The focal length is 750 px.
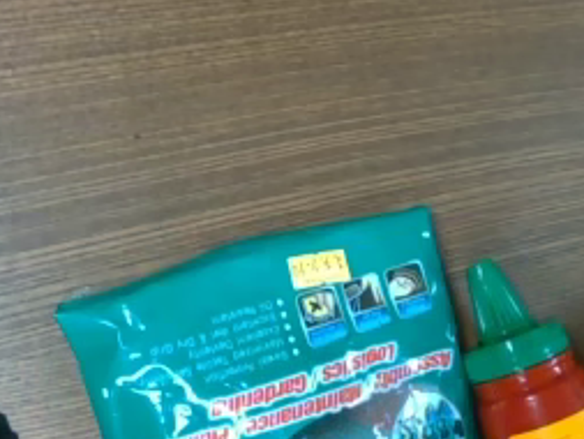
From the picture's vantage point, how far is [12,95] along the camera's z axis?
28.7 cm

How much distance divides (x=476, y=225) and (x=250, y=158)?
0.322ft

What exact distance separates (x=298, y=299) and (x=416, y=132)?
9.1cm

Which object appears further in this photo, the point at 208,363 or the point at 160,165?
the point at 160,165

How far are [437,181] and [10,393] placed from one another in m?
0.178

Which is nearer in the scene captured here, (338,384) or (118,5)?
(338,384)

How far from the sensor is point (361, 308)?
27.6cm

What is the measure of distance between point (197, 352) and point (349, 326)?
0.178 feet

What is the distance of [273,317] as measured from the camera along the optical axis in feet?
0.887

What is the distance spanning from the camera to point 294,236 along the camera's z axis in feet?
0.924

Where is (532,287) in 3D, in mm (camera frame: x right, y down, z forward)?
(102, 29, 311)

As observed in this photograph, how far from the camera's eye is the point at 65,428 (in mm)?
274

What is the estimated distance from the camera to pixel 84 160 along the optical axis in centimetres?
28.8

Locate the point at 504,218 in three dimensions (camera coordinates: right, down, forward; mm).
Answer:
(91, 0, 313)

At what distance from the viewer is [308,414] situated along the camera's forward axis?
10.51 inches

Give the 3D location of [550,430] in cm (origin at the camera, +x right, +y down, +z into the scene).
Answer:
(9.2, 7.5, 25.9)

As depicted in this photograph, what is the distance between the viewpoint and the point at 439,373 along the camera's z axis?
278 mm

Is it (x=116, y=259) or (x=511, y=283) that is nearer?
(x=116, y=259)

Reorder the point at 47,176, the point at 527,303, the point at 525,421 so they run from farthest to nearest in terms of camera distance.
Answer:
the point at 527,303
the point at 47,176
the point at 525,421

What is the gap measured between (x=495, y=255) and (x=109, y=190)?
15.6 centimetres

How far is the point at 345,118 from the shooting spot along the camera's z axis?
307mm

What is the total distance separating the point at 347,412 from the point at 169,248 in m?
0.089

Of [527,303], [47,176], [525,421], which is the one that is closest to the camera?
[525,421]
